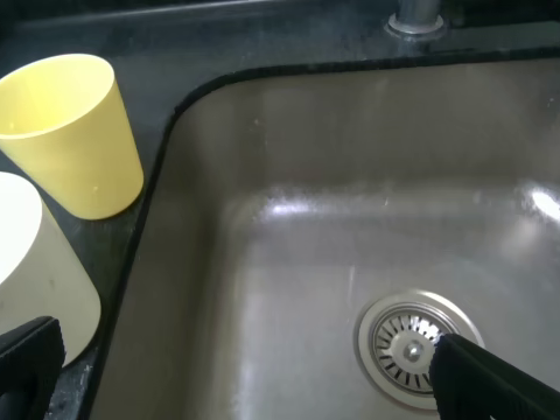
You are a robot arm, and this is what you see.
checking depth order, the yellow cup located at (67, 132) or point (531, 379) nearer the camera?
(A) the yellow cup located at (67, 132)
(B) point (531, 379)
B
Roughly how far is the drain located at (408, 340) from the yellow cup located at (67, 132) in the actual scene?
(A) 7.5 cm
(B) 35.1 cm
(C) 76.1 cm
(D) 16.2 cm
B
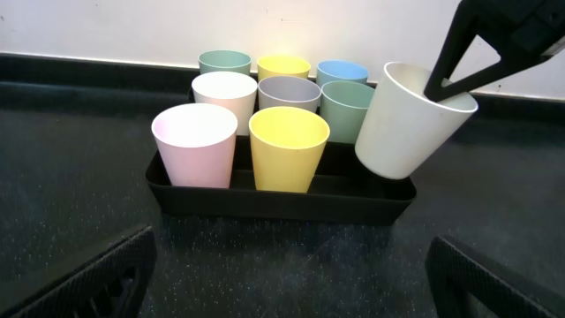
checking depth order, the white cup located at (410, 119) or point (512, 95) nearer the camera?
(A) point (512, 95)
(B) the white cup located at (410, 119)
B
Roughly how far is point (440, 277) from the tray located at (282, 205) in the actual scene?
(A) 19.2 cm
(B) 10.9 cm
A
